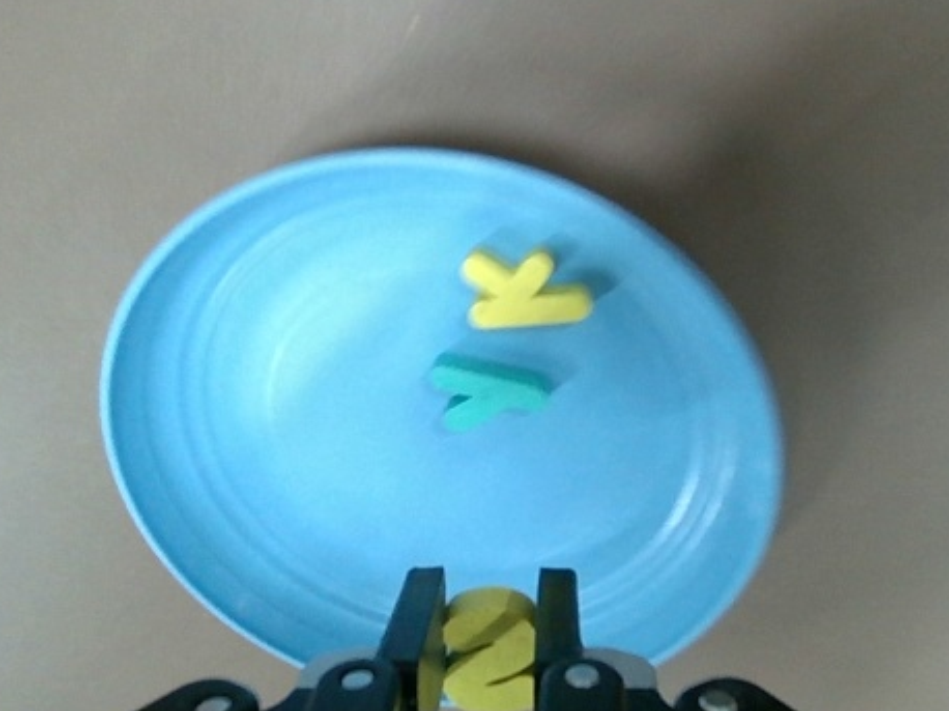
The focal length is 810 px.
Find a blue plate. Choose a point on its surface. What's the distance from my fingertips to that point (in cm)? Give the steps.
Where the fingertips would meet: pixel (488, 615), depth ≈ 16.4 cm
Blue plate: pixel (291, 469), depth ≈ 25.8 cm
Ahead = object depth - fingertip depth = 25.8 - 16.4 = 9.4 cm
Right of the fingertips ≈ -6.9 cm
Down from the fingertips ≈ -1.2 cm
Total distance = √(ahead² + right² + down²) = √(9.4² + (-6.9)² + (-1.2)²) = 11.7 cm
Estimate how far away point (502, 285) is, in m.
0.22
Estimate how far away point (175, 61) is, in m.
0.21
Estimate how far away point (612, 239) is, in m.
0.20
